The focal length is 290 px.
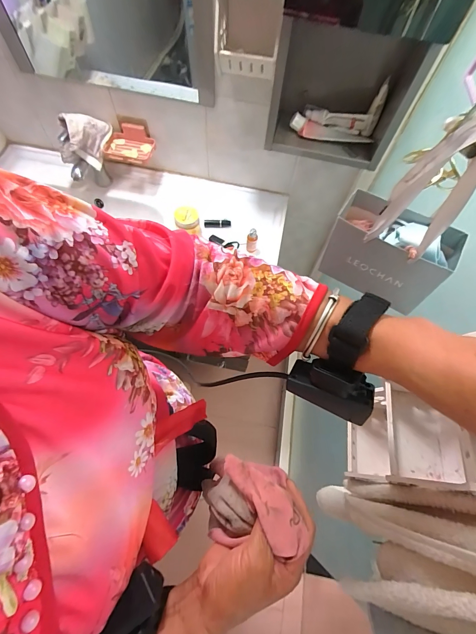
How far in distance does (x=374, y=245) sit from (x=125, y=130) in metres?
0.760

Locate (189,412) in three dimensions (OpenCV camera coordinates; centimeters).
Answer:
(-5.5, 10.7, 33.0)

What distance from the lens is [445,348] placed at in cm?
19.5

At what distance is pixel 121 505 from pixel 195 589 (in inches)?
4.41

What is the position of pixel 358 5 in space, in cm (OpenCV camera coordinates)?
(23.1, -59.7, 56.3)

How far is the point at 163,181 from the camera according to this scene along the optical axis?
3.027 feet

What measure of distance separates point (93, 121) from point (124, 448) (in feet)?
2.703

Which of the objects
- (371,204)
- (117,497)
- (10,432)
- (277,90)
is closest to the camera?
(10,432)

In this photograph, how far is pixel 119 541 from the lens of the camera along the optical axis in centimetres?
23.2

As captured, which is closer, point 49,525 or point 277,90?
point 49,525

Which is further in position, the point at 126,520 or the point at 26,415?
the point at 126,520

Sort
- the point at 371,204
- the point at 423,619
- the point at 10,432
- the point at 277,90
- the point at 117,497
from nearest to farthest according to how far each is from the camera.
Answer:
1. the point at 10,432
2. the point at 117,497
3. the point at 423,619
4. the point at 371,204
5. the point at 277,90

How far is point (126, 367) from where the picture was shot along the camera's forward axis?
0.843ft

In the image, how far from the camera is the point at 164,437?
0.326m

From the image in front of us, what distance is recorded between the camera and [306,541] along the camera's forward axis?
0.257 meters

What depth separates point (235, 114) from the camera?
80.0 centimetres

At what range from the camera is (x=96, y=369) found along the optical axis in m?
0.231

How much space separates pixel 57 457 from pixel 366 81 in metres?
0.855

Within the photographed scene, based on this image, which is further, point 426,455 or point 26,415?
point 426,455

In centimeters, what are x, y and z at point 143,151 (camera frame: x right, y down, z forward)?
(-25.8, -45.5, 80.5)

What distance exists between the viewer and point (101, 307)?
8.92 inches

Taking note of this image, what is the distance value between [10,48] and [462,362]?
103.9 cm

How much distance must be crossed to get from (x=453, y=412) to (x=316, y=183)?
789mm
